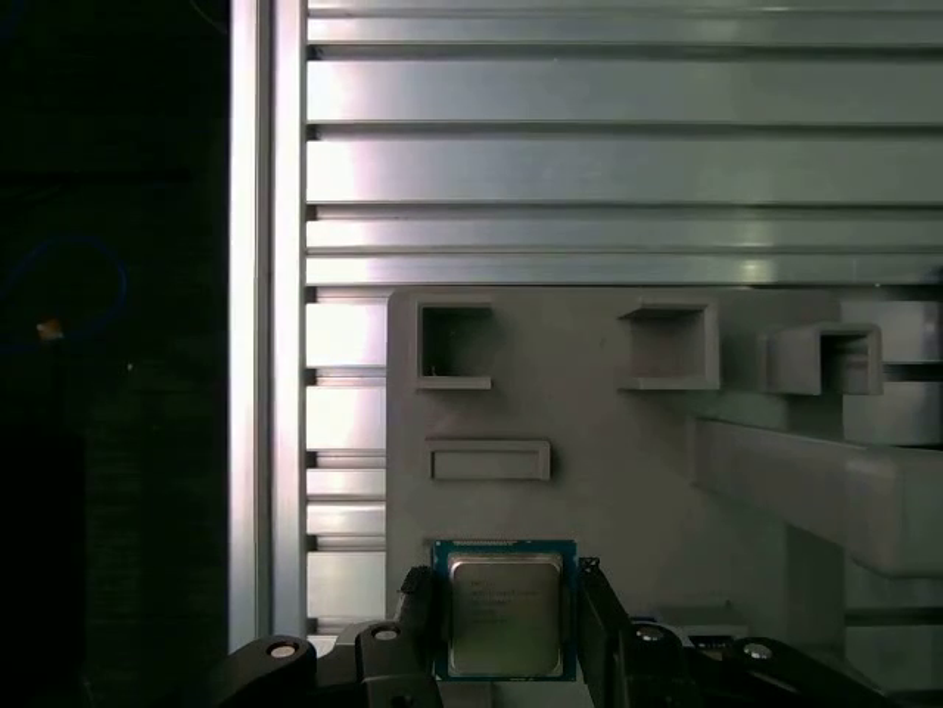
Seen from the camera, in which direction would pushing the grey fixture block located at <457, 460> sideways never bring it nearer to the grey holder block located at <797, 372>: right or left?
Left.
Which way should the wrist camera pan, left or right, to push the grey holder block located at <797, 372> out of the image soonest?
Left.
